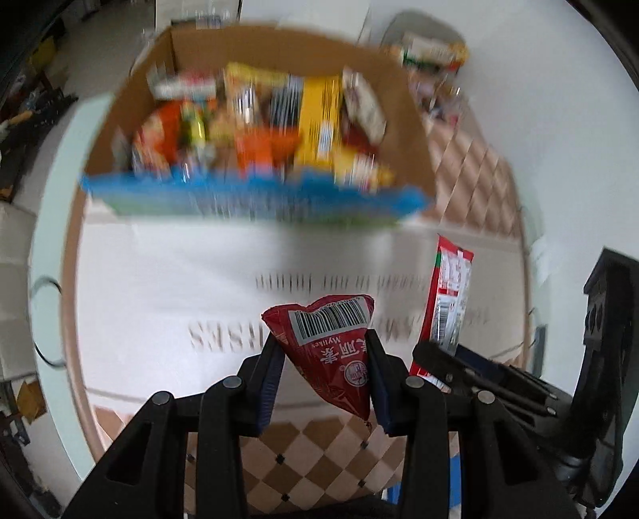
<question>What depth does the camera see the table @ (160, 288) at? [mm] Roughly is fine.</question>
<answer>approx. 233 mm</answer>
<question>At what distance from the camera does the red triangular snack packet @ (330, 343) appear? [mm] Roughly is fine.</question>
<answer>approx. 96 mm</answer>
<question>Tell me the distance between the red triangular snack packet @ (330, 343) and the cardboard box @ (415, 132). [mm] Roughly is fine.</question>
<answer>approx. 238 mm</answer>
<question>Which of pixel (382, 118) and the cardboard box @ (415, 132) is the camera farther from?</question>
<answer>pixel (382, 118)</answer>
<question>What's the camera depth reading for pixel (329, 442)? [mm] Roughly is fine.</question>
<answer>approx. 270 mm</answer>
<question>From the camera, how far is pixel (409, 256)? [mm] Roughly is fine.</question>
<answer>approx. 333 mm</answer>
